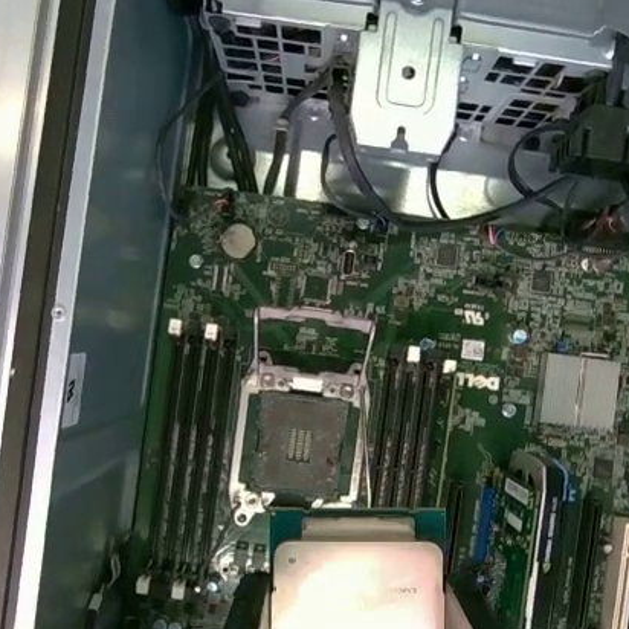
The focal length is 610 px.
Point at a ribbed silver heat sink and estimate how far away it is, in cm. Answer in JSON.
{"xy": [579, 390], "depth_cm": 35.2}
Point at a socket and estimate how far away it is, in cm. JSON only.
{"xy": [295, 441], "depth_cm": 35.6}
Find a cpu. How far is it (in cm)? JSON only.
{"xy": [358, 619], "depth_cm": 15.0}
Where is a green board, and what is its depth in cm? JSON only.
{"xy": [507, 304], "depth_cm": 36.0}
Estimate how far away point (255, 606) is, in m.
0.133
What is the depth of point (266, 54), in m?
0.314
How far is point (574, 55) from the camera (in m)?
0.280
